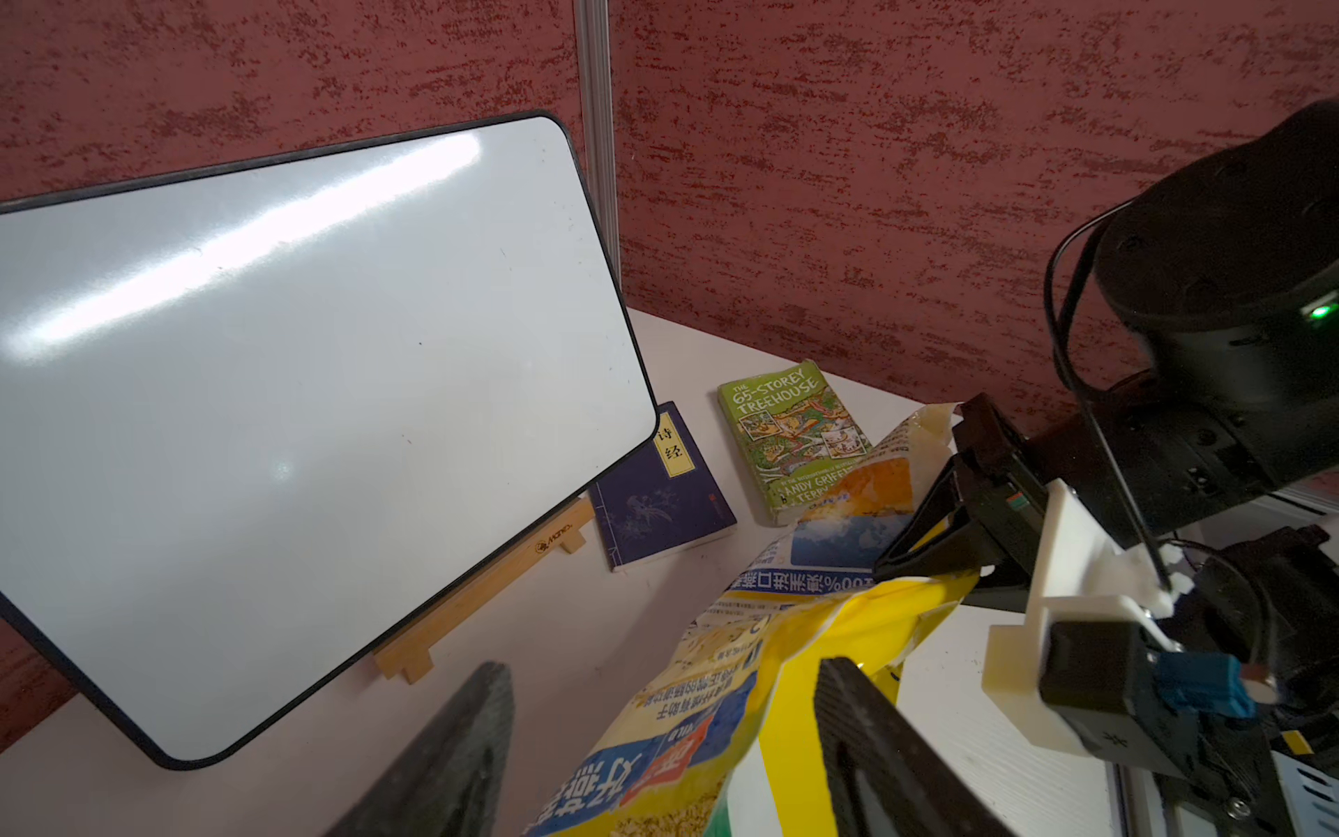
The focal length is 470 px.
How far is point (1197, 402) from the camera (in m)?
0.180
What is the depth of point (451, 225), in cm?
35.2
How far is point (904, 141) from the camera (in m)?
0.539
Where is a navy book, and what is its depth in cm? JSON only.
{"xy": [662, 510], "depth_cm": 48.5}
